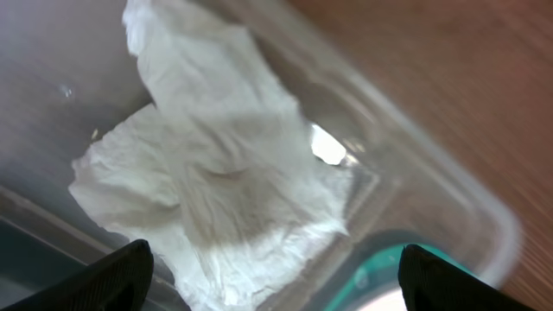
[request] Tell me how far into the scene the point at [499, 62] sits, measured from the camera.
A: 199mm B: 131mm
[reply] A: 199mm
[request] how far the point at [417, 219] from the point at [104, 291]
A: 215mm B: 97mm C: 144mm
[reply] A: 215mm
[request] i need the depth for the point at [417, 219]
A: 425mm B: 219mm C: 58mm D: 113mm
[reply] B: 219mm
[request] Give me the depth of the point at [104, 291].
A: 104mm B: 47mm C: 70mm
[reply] C: 70mm
